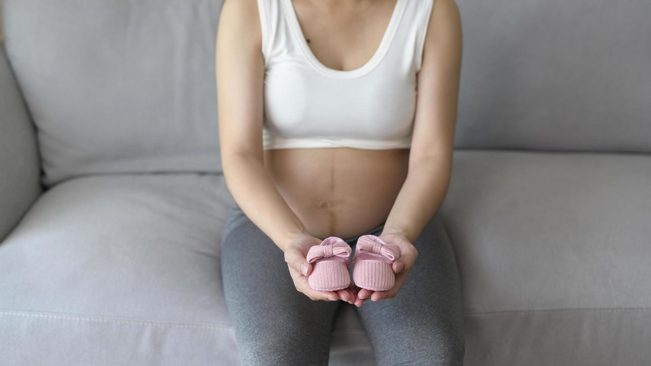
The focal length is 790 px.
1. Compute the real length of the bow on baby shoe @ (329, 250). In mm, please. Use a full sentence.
In the real world, the longest dimension of the bow on baby shoe @ (329, 250) is about 64 millimeters.
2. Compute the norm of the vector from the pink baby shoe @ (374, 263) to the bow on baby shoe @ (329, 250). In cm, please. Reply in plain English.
Straight-line distance, the pink baby shoe @ (374, 263) to the bow on baby shoe @ (329, 250): 7.1 centimeters.
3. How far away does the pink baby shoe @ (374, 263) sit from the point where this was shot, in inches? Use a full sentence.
The pink baby shoe @ (374, 263) lies at roughly 46.0 inches from the camera.
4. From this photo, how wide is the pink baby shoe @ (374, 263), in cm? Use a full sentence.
To grasp the pink baby shoe @ (374, 263), the gripper must open about 7.0 centimeters.
